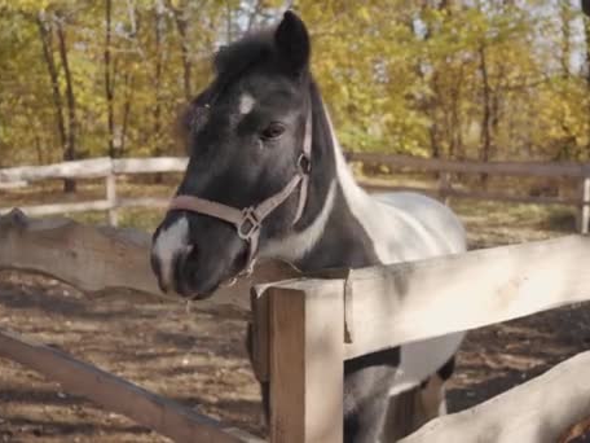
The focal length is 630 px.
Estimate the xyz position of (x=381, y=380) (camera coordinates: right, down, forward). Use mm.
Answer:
(316, 583, 2309)

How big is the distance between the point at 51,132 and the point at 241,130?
17.9 metres

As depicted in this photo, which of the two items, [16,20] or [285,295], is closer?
[285,295]

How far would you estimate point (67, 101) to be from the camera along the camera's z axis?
1617 cm

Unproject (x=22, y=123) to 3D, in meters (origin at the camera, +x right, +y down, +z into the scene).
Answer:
(-7.41, -2.66, 17.20)

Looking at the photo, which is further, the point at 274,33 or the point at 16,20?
the point at 16,20

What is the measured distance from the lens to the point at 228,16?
45.7 feet

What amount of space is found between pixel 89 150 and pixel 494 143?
11.8 metres

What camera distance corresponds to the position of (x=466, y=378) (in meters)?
4.74

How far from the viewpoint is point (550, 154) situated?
17.0m

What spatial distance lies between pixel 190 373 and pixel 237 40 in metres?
3.19

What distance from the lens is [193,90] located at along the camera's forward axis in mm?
16200

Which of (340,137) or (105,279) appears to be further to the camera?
(340,137)

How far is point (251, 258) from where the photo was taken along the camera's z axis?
6.49 ft

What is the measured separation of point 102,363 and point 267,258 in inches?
129

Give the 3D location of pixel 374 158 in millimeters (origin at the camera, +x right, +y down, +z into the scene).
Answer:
(1389, -1095, 10963)

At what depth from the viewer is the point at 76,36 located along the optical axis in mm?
15282

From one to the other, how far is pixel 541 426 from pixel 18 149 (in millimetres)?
19628

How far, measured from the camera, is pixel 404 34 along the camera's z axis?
12.0 meters

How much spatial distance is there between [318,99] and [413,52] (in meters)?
9.87

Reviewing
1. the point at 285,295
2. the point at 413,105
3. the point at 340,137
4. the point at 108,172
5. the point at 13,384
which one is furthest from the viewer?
the point at 413,105

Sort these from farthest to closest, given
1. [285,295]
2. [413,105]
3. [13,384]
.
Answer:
[413,105]
[13,384]
[285,295]

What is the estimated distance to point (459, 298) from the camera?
1613 millimetres
